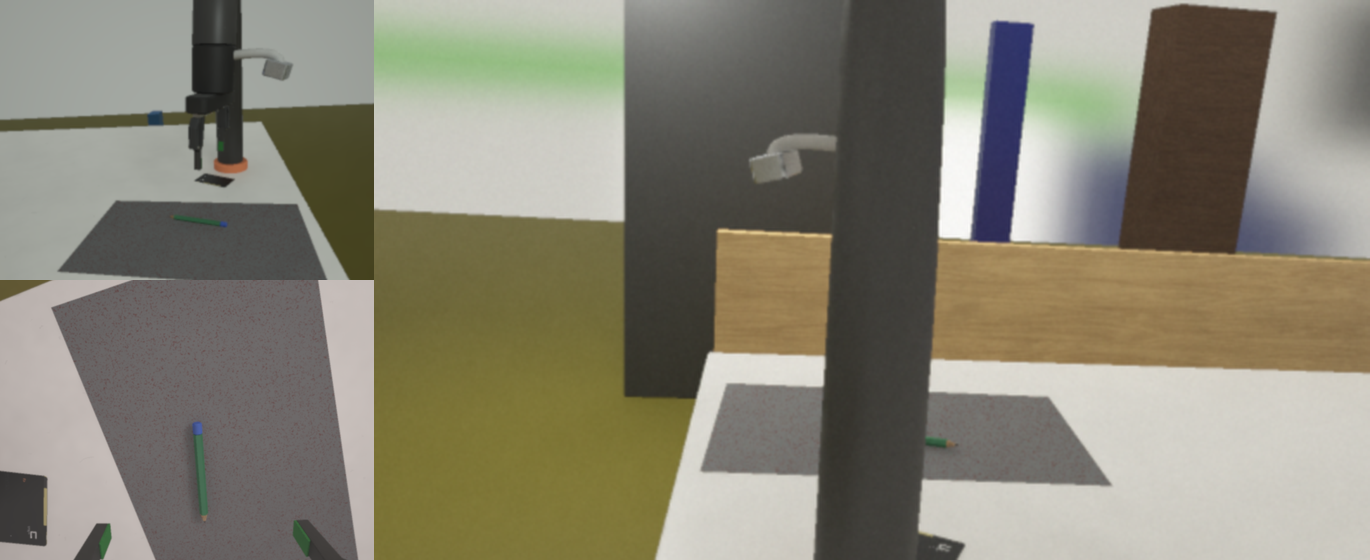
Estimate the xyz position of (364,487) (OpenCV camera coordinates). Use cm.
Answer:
(18.7, 7.2, 29.3)

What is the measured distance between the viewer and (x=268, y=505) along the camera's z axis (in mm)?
292

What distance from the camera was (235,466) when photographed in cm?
27.8

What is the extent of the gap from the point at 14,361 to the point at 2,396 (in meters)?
0.035

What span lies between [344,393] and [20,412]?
1.006 ft

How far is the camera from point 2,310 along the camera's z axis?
0.226 m

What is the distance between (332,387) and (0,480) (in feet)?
1.105

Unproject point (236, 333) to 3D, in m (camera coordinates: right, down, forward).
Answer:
(0.043, -0.076, 0.242)

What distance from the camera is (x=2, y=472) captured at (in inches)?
10.43

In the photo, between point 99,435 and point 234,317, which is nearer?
point 234,317

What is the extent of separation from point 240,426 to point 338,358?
0.107m

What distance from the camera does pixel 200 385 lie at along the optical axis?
0.253m

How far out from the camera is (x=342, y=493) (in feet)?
0.962

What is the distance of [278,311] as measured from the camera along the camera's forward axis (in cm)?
23.9

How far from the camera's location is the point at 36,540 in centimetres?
28.9

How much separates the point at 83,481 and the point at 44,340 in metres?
0.139

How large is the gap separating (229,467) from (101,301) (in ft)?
0.639

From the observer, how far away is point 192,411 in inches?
10.20

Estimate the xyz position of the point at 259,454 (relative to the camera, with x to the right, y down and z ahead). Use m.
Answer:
(0.073, 0.035, 0.275)

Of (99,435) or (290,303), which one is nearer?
(290,303)
